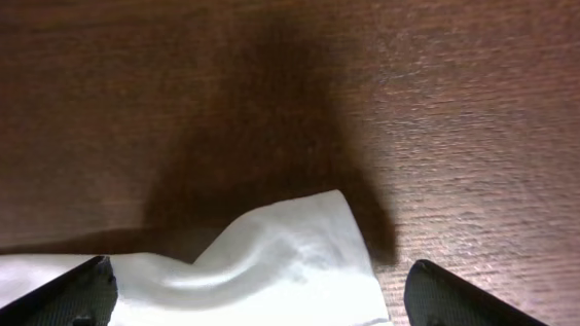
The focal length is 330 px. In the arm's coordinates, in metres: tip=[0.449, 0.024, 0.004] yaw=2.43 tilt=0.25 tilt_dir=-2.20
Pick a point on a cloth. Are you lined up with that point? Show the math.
Cloth: at (280, 282)
Spot straight below the gripper: (260, 263)
Offset right in the image ~ 0.006 m
Offset up in the image ~ -0.005 m
Image right, in the arm's axes = (cos(yaw), sin(yaw)) = (cos(2.43), sin(2.43)) = (-0.757, 0.653)
Image up, in the arm's axes = (-sin(yaw), cos(yaw)) = (-0.653, -0.757)
Move = offset right * image right + offset up * image up = 0.006 * (-0.757, 0.653) + (-0.005) * (-0.653, -0.757) = (-0.001, 0.008) m
New position = tip + move = (0.449, 0.024) + (-0.001, 0.008) = (0.448, 0.032) m
Length of the move = sqrt((-0.001)**2 + 0.008**2) = 0.008 m
Lined up (within 0.02 m)? 0.008 < 0.02, so yes
